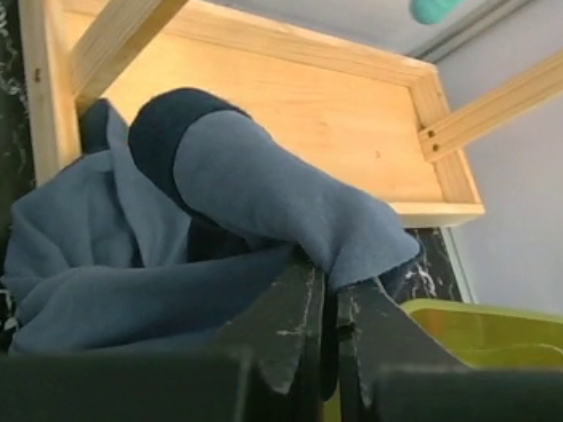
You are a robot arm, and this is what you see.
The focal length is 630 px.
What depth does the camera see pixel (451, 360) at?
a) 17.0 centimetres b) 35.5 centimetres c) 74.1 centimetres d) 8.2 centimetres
d)
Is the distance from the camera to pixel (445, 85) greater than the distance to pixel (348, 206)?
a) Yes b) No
a)
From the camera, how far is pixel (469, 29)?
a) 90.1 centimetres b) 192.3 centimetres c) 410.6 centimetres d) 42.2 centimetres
a)
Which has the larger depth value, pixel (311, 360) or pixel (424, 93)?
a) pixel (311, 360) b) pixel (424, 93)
b)
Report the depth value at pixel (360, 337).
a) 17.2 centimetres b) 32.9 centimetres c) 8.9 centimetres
c)
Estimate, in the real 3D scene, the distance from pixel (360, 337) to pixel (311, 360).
0.8 centimetres
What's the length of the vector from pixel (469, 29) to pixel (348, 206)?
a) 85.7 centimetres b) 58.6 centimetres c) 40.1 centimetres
a)
